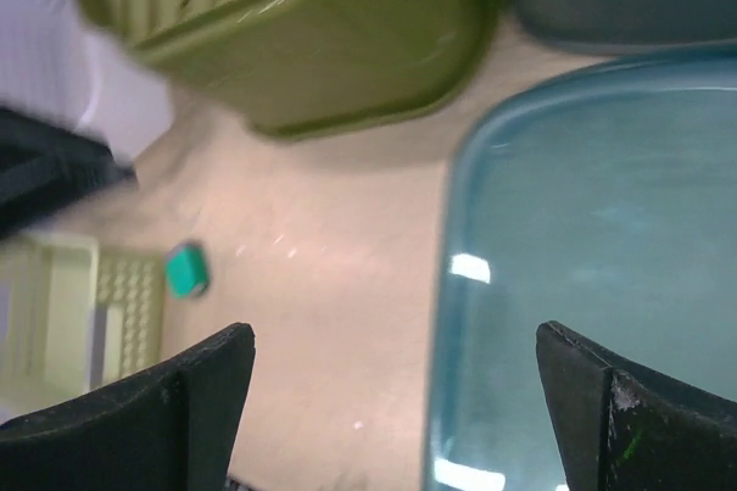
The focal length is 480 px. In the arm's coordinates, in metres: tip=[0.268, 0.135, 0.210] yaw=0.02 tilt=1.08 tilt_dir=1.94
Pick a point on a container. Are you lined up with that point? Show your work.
Container: pixel (310, 56)
Going straight down, the gripper lands at: (557, 323)
Error right in the picture ≈ -0.122 m
Error up in the picture ≈ 0.170 m
Picture right, in the arm's axes = (cos(yaw), sin(yaw)) = (cos(0.02), sin(0.02)) = (1.000, 0.020)
Picture up, in the arm's axes = (-sin(yaw), cos(yaw)) = (-0.020, 1.000)
Move = error right * picture right + error up * picture up = -0.122 * (1.000, 0.020) + 0.170 * (-0.020, 1.000) = (-0.125, 0.168) m
New position = tip + move = (0.268, 0.135) + (-0.125, 0.168) = (0.143, 0.303) m
Distance to move = sqrt((-0.125)^2 + 0.168^2) = 0.209 m
Lined up (within 0.02 m)? 0.209 >= 0.02, so no
